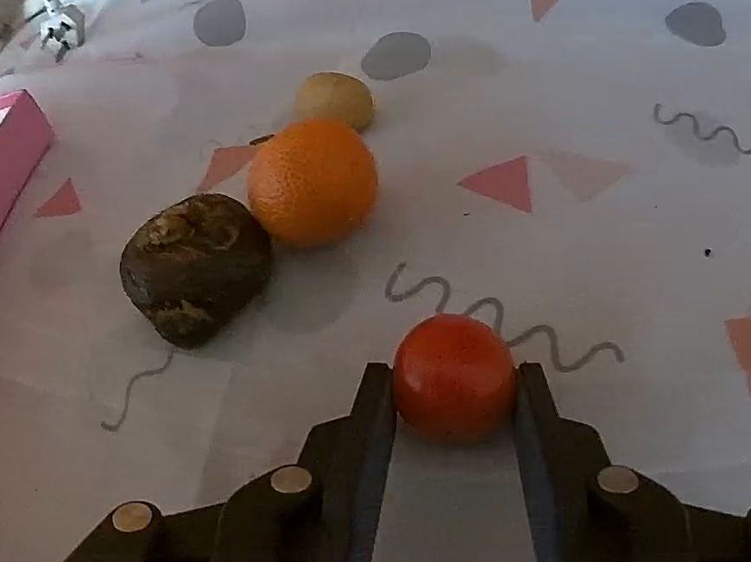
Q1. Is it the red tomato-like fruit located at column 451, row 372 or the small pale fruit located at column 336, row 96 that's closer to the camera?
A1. the red tomato-like fruit

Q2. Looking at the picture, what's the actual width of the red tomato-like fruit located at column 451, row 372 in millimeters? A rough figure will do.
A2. ~26 mm

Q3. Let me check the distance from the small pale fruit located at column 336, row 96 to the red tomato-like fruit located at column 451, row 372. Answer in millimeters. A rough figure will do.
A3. ~113 mm

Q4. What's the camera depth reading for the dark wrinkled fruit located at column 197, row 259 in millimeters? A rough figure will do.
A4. ~130 mm

